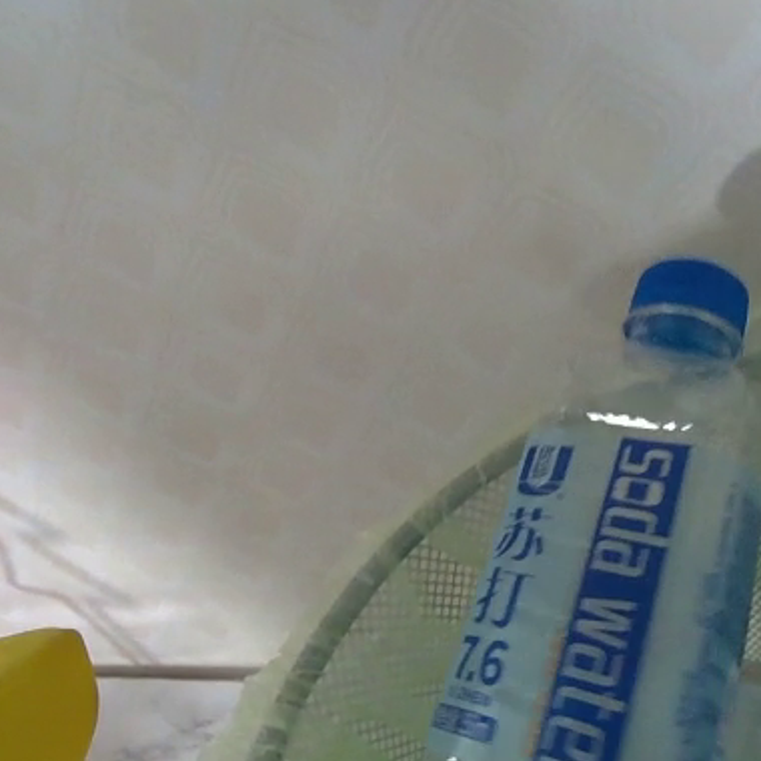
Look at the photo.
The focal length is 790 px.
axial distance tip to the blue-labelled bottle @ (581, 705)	4.2 centimetres
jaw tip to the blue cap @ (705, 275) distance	15.7 centimetres
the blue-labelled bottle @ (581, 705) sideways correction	right by 1.9 centimetres
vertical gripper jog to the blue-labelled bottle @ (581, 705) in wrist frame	down by 5.1 centimetres
